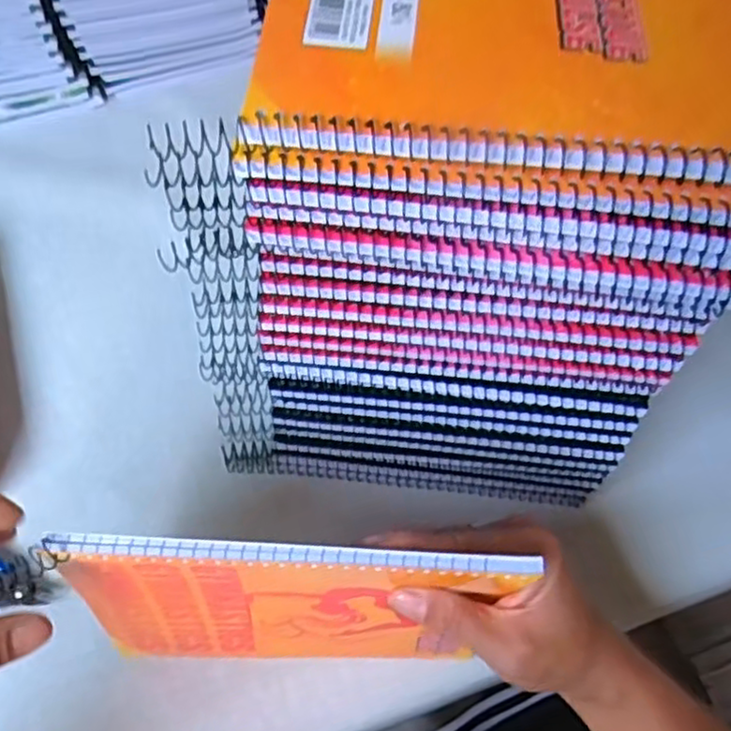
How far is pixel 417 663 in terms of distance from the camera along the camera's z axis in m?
0.369

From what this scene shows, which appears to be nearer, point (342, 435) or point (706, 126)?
point (706, 126)

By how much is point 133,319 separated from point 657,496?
0.371 meters

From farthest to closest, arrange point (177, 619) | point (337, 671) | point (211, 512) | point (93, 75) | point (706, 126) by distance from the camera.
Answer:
point (93, 75)
point (211, 512)
point (337, 671)
point (177, 619)
point (706, 126)

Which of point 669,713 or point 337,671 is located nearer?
point 669,713

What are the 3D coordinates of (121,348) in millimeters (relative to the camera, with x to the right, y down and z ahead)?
(-172, -10, 474)

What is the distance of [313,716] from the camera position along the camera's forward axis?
35.4 centimetres

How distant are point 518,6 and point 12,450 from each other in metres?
0.368

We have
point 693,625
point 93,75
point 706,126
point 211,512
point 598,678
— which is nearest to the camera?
point 706,126

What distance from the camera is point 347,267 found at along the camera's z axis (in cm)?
30.1

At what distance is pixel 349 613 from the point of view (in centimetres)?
32.5

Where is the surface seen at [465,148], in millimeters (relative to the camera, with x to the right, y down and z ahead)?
(32, -71, 246)

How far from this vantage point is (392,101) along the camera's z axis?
254mm

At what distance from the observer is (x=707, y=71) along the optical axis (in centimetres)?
27.3

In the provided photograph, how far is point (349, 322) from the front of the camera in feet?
1.067

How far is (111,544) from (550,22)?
0.259 metres

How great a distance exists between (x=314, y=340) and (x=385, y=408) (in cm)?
6.4

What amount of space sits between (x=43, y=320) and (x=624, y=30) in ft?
1.287

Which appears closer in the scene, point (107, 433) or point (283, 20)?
point (283, 20)

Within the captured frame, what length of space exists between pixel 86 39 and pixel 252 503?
0.413m

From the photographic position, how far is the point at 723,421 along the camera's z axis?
0.478m

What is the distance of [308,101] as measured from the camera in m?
0.253

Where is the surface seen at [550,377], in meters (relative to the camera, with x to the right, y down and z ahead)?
(0.088, 0.008, 0.343)
